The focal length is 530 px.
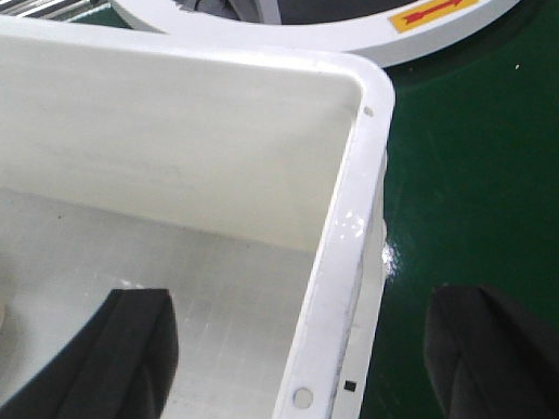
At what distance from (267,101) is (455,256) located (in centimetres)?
22.7

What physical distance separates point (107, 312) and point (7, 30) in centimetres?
24.8

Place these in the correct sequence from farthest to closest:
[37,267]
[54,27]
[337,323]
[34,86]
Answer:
[37,267] → [34,86] → [54,27] → [337,323]

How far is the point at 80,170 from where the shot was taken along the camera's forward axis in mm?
423

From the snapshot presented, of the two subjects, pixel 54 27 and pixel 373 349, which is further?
pixel 373 349

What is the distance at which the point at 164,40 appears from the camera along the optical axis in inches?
10.32

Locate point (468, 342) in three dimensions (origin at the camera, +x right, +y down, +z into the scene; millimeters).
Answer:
(32, 23, 93)

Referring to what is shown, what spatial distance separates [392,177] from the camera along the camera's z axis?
18.10 inches

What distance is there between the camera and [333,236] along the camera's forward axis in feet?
0.67

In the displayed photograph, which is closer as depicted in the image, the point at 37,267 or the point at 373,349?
the point at 373,349

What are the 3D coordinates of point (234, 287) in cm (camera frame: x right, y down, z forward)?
(-3.5, 6.2, 42.9)

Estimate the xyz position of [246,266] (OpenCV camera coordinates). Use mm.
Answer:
(-26, 46, 434)

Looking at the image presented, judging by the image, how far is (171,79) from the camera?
279mm

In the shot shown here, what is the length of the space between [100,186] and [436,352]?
15.05 inches

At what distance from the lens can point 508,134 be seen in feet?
1.52

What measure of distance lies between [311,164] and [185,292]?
182 mm

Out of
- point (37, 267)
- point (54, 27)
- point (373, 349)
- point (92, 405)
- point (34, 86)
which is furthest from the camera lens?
point (37, 267)

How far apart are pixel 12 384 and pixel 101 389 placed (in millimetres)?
397

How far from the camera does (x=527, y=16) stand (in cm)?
51.8

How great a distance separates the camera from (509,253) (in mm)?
414

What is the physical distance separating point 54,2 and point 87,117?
1.265 ft

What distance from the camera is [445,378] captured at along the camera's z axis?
0.10m
